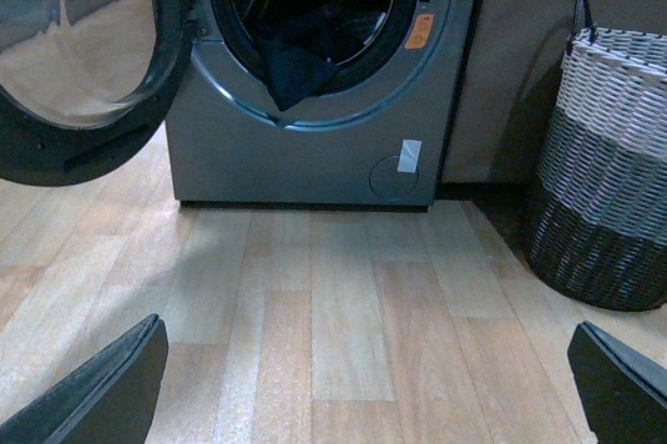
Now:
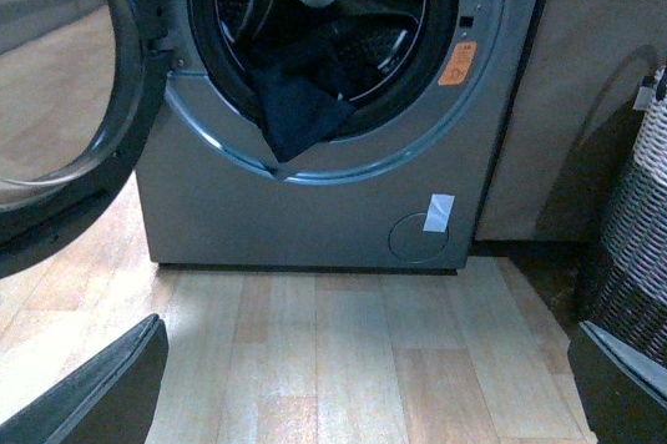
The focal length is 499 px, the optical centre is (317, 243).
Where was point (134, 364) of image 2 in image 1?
on the gripper
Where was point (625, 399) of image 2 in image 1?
on the gripper
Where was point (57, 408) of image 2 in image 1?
on the gripper
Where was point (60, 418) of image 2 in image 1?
on the gripper
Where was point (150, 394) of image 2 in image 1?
on the gripper
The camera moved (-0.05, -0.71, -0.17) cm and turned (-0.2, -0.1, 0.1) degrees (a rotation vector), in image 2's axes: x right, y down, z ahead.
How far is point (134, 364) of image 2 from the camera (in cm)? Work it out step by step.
Same point in image 1: it moves with the camera, so can't triangulate
Depth ~ 8.6 cm
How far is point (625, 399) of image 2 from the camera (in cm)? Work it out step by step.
Same point in image 1: it moves with the camera, so can't triangulate
Depth ~ 8.4 cm
